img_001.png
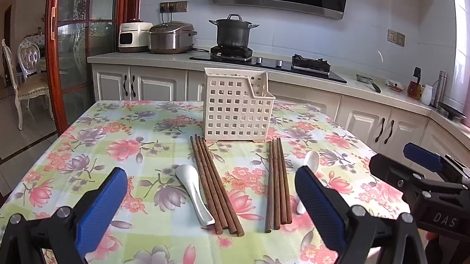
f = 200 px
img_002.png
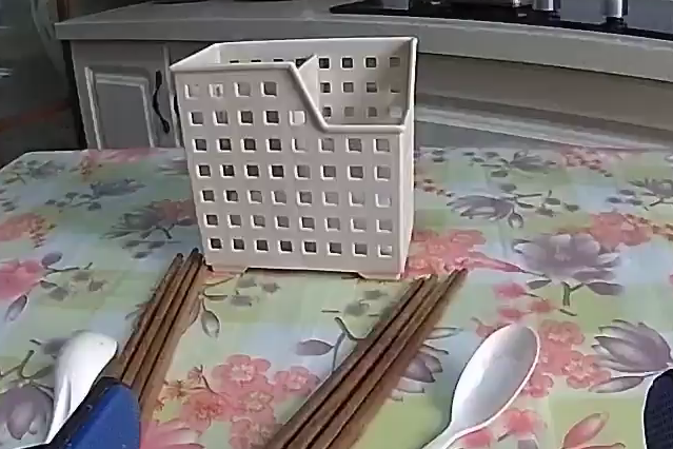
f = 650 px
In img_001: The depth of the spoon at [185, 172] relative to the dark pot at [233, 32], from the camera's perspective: closer.
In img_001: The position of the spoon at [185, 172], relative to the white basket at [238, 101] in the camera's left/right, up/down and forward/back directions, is 10 centimetres to the left, 12 centimetres down and 10 centimetres back.
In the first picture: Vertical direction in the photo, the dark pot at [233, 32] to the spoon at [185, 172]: down.
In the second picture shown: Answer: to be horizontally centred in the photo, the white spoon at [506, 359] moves left.
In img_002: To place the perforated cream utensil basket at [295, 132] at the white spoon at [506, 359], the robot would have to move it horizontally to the right in the image.
